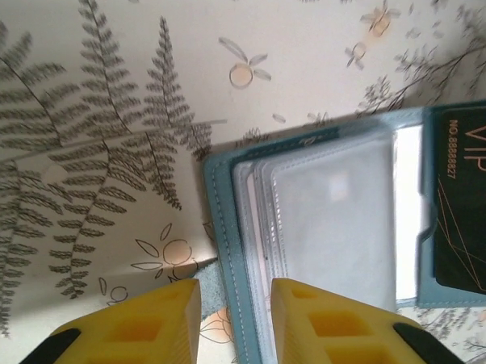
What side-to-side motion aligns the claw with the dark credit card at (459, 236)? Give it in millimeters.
99 to the right

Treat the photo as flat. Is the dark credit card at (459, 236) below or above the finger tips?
Above

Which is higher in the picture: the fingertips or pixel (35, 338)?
The fingertips

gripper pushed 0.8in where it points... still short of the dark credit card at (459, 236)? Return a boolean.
True

